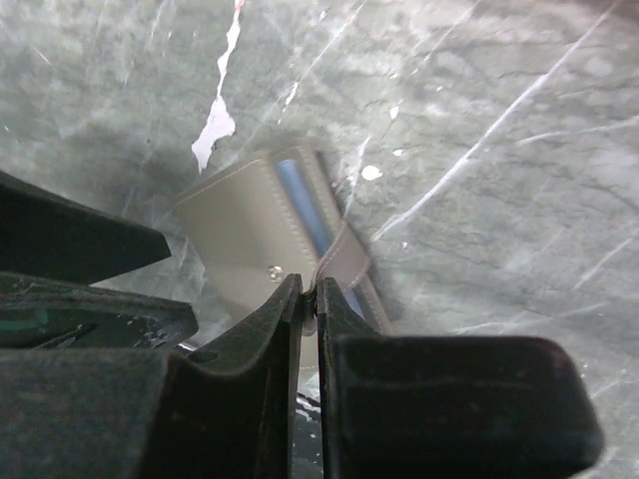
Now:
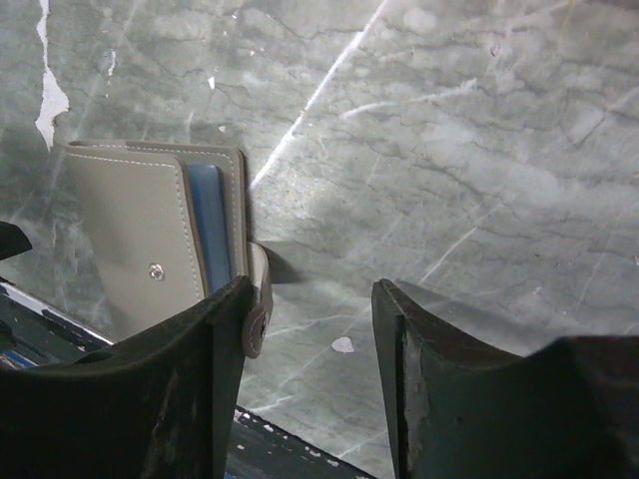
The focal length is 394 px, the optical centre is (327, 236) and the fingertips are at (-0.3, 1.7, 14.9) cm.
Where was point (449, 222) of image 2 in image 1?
[607, 233]
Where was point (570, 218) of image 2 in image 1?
out of view
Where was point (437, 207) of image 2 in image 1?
[598, 220]
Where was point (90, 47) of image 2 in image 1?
[271, 79]
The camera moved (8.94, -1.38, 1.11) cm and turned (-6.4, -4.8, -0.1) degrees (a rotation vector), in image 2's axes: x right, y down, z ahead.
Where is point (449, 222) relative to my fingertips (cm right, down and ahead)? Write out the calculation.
Match in image 1: (607, 233)
Lens distortion: small
Without the rotation = (607, 233) rotated by (6.4, 4.8, 0.1) degrees = (662, 188)
Shift in x = 662 − 449 = 213 px
Pixels from centre = 662 − 327 = 335 px
Depth = (focal length × move right − pixels from centre × move ahead) / shift = (394 × 8.94 − 335 × 1.11) / 213 = (3522.36 − 371.85) / 213 = 3150.51 / 213 = 14.8 cm
Right of the camera = (x − centre x) × depth / focal length = (449 − 327) × 14.8 / 394 = 4.6 cm
Down from the camera = (y − centre y) × depth / focal length = (222 − 236) × 14.8 / 394 = -0.5 cm
From the fingertips = (right, down, depth) − fingertips = (4.6, -0.5, 14.8) − (-0.3, 1.7, 14.9) = (4.9, -2.2, -0.1) cm
Is that point where the fingertips would close? no
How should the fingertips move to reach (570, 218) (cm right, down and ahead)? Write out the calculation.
Match in image 1: out of view, so can't triangulate
Depth ≈ 13.1 cm
Right of the camera = (x − centre x) × depth / focal length = (570 − 327) × 13.1 / 394 = 8.1 cm
Down from the camera = (y − centre y) × depth / focal length = (218 − 236) × 13.1 / 394 = -0.6 cm
From the fingertips = (right, down, depth) − fingertips = (8.1, -0.6, 13.1) − (-0.3, 1.7, 14.9) = (8.4, -2.3, -1.8) cm
Is that point where the fingertips would close? no
